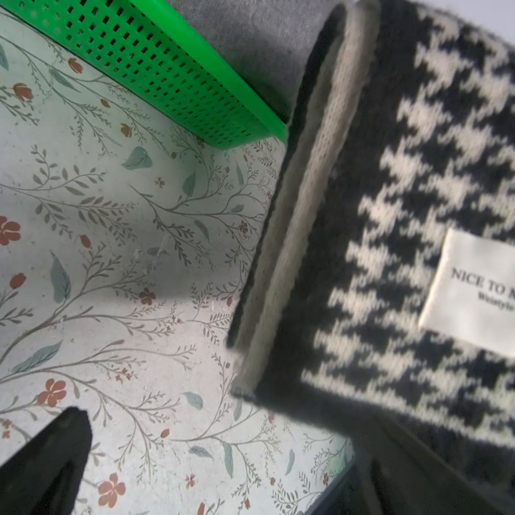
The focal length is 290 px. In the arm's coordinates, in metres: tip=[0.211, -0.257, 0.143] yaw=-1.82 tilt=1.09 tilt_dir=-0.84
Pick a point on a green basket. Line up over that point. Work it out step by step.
Green basket: pixel (137, 40)
Going straight down, the gripper lands at: (65, 397)
Error right in the image ≈ -0.013 m (measured in the arm's xy plane; from this camera angle, the point appears right of the landing spot)
Error up in the image ≈ 0.223 m
Image right, in the arm's axes = (cos(yaw), sin(yaw)) = (cos(-1.82), sin(-1.82)) = (-0.247, -0.969)
Image up, in the arm's axes = (-sin(yaw), cos(yaw)) = (0.969, -0.247)
Move = error right × image right + error up × image up = -0.013 × (-0.247, -0.969) + 0.223 × (0.969, -0.247) = (0.219, -0.042) m
New position = tip + move = (0.211, -0.257) + (0.219, -0.042) = (0.430, -0.299) m
Length of the move = √(0.219² + (-0.042)²) = 0.223 m
Lined up to begin with (within 0.02 m)? 0.223 ≥ 0.02, so no
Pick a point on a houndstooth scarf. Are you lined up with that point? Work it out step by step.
Houndstooth scarf: pixel (440, 133)
Going straight down, the gripper lands at: (65, 397)
Error right in the image ≈ 0.052 m
Error up in the image ≈ 0.099 m
Image right, in the arm's axes = (cos(yaw), sin(yaw)) = (cos(-1.82), sin(-1.82)) = (-0.247, -0.969)
Image up, in the arm's axes = (-sin(yaw), cos(yaw)) = (0.969, -0.247)
Move = error right × image right + error up × image up = 0.052 × (-0.247, -0.969) + 0.099 × (0.969, -0.247) = (0.083, -0.075) m
New position = tip + move = (0.211, -0.257) + (0.083, -0.075) = (0.294, -0.332) m
Length of the move = √(0.083² + (-0.075)²) = 0.112 m
Lined up (within 0.02 m)? 0.112 ≥ 0.02, so no
